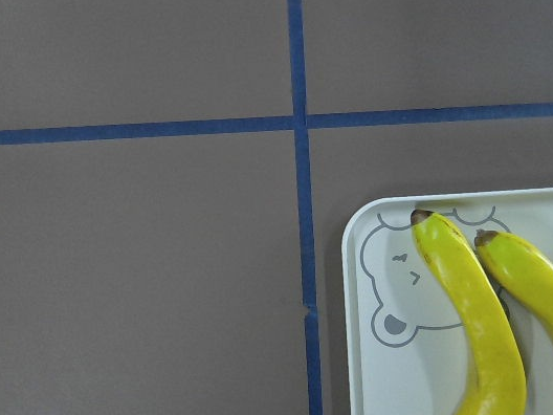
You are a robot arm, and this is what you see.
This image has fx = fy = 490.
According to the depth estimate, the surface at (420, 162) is 353 millimetres from the camera.
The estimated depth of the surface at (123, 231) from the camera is 348 millimetres.
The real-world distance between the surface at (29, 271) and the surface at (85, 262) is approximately 40 millimetres.
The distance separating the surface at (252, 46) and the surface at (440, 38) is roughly 134 millimetres.
